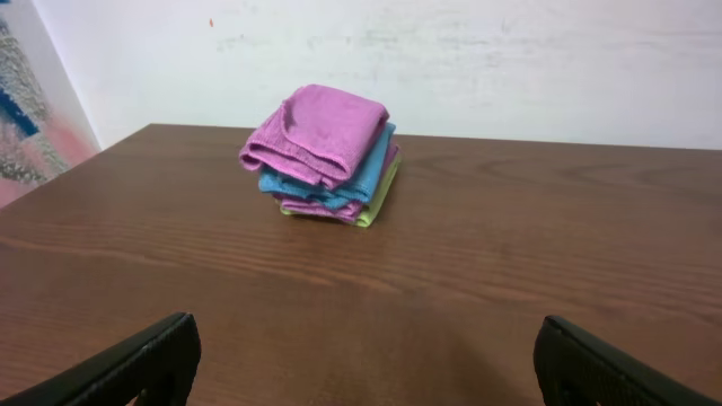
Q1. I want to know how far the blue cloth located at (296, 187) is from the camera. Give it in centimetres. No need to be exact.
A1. Roughly 38 centimetres.

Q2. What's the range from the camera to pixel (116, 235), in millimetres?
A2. Pixel (116, 235) sits about 413 millimetres away.

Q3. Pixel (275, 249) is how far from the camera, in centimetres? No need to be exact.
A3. Around 38 centimetres.

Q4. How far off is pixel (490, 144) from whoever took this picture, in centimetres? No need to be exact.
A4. Around 58 centimetres.

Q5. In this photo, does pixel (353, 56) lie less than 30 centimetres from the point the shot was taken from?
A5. No

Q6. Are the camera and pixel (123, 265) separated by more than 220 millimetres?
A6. Yes

